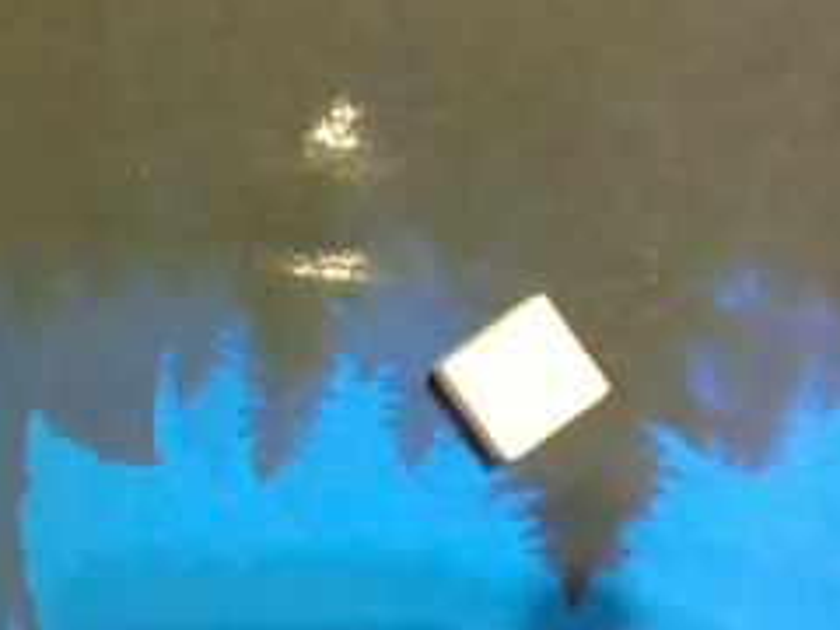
<question>How far into the scene is the small block near (526, 383), counting from the camera in centimeters? Return JSON.</question>
<answer>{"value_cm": 39.0}</answer>
<question>How broad is the small block near (526, 383) in centimeters? Return JSON.</question>
<answer>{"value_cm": 3.3}</answer>
